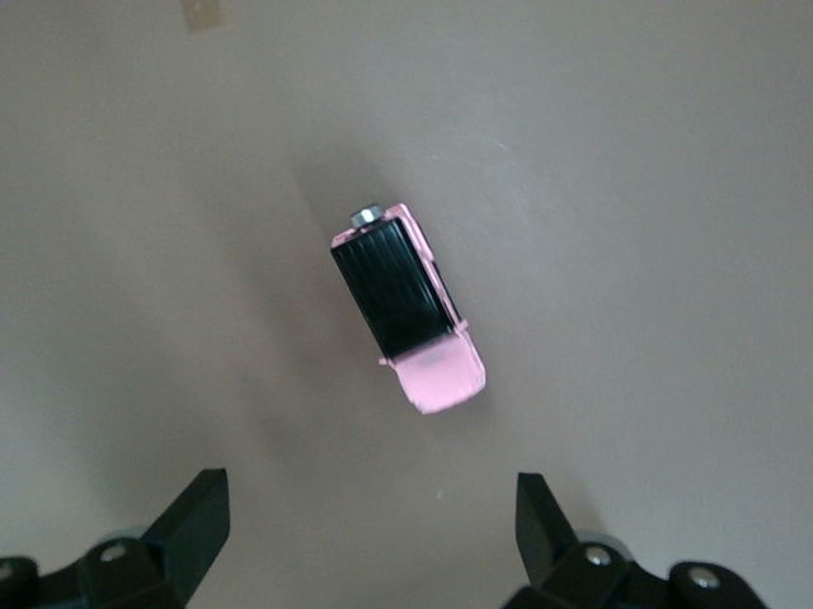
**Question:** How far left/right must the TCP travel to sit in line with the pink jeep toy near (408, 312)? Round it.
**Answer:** Right 1 cm.

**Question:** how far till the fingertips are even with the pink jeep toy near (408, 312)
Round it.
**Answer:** 10 cm.

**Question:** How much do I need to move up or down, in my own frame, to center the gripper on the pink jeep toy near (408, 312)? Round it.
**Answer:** Up 4 cm.

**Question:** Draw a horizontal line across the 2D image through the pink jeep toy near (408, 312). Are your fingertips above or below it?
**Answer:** Below.

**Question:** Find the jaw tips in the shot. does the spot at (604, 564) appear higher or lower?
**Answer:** Lower.

